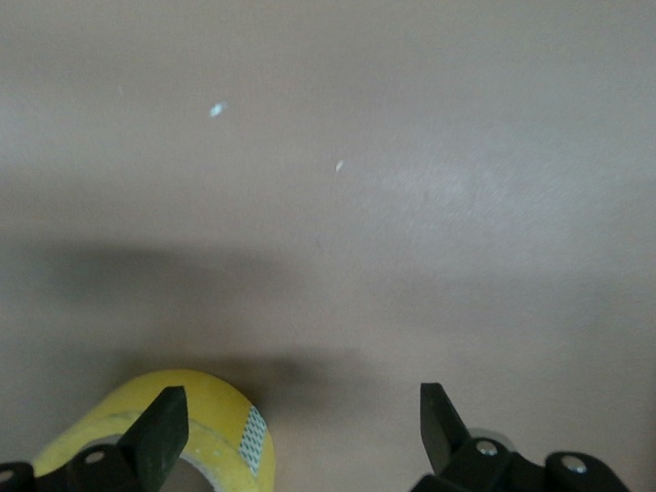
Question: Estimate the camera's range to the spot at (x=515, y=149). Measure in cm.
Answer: Approximately 20.3 cm

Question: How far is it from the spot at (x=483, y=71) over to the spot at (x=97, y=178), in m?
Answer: Approximately 0.199 m

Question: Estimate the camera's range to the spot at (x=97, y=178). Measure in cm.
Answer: Approximately 19.1 cm

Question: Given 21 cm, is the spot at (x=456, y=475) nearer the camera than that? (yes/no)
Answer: Yes

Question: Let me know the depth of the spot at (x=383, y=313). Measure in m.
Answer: Approximately 0.203 m

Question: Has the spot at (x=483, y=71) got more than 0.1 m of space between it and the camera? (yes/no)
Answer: Yes

